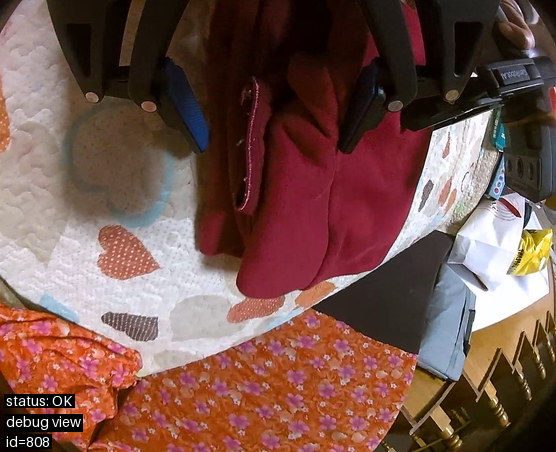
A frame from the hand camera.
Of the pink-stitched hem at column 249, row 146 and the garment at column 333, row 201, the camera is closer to the pink-stitched hem.
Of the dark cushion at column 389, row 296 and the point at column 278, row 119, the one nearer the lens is the point at column 278, row 119.
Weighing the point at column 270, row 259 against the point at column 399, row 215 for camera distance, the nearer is the point at column 270, row 259.
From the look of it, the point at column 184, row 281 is 7.3 in from the camera.
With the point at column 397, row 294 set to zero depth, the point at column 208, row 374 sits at -6.2 in.
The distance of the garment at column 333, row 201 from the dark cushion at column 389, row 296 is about 17.4 in.
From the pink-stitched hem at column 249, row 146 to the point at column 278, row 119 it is 0.7 in.
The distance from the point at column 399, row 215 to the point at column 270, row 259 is 5.6 in.
